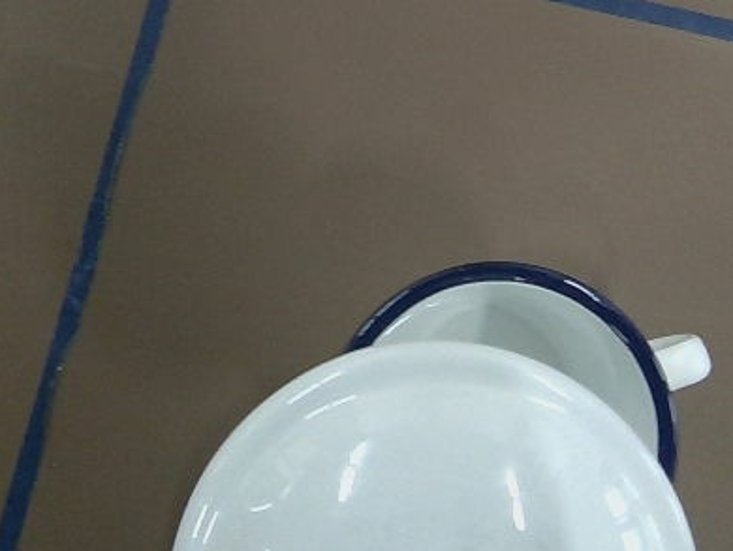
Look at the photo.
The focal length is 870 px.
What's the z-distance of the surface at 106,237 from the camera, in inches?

14.6 in

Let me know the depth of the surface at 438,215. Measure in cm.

37.3 cm

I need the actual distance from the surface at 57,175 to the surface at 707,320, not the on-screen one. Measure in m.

0.283 m

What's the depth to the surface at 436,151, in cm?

37.4 cm

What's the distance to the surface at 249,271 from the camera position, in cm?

37.1 cm

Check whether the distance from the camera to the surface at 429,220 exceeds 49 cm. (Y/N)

N

